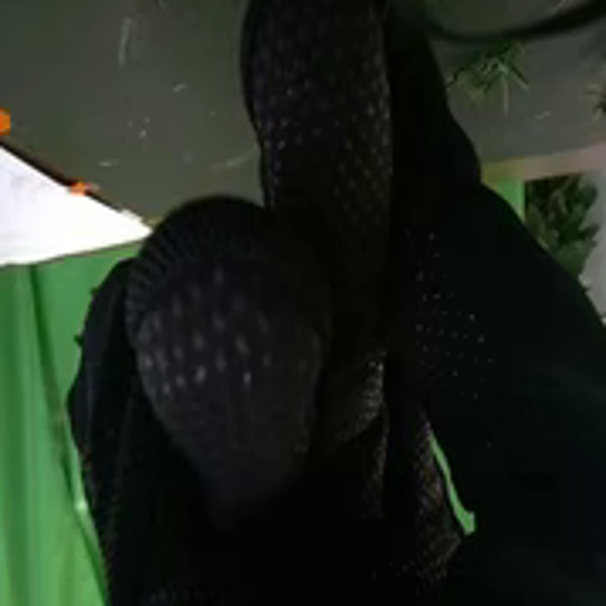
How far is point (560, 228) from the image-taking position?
257.9 cm

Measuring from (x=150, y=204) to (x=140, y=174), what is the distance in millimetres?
73

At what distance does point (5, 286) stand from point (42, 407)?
10.23 inches

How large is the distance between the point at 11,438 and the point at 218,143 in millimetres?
1429

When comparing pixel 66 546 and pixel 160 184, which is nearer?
pixel 160 184

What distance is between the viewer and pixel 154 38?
115 mm

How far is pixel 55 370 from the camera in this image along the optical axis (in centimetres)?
125.6

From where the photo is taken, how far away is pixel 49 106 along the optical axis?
0.445 ft

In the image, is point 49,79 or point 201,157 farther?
point 201,157

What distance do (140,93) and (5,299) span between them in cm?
143.6

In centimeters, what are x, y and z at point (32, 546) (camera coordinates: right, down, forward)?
(-93.0, 47.1, 125.5)

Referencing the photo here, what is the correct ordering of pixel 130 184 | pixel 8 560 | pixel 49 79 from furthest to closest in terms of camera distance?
pixel 8 560 > pixel 130 184 > pixel 49 79

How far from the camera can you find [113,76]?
12.7 cm

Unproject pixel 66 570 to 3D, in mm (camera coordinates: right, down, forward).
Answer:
(-817, 519, 1266)

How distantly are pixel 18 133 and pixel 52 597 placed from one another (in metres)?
1.484

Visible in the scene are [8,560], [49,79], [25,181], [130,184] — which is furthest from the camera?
[8,560]

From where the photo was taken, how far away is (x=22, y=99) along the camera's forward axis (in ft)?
0.420

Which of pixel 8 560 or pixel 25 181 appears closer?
pixel 25 181

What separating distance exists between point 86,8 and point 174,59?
1.21 inches

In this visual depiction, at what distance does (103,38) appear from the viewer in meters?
0.111

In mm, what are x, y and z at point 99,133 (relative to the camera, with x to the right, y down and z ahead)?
(-88, -41, 162)

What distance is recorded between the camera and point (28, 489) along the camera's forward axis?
1247 millimetres

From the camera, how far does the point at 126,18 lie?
4.17 inches
